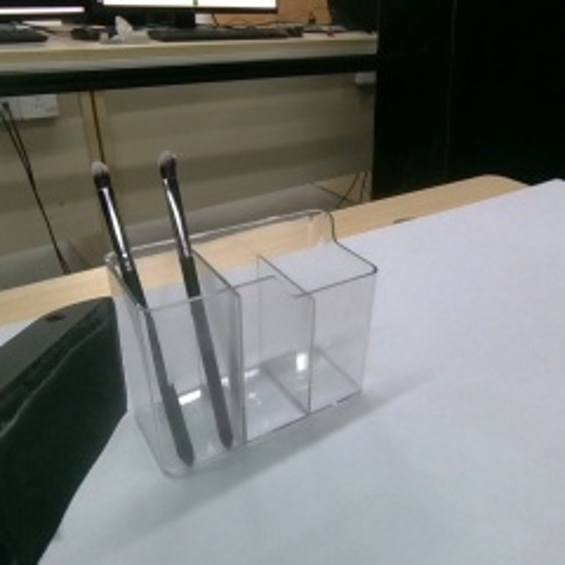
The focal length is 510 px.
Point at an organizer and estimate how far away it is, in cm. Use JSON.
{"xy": [281, 307], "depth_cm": 24.3}
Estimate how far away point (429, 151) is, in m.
1.589
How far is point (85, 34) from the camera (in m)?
1.436
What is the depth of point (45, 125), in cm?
129.7
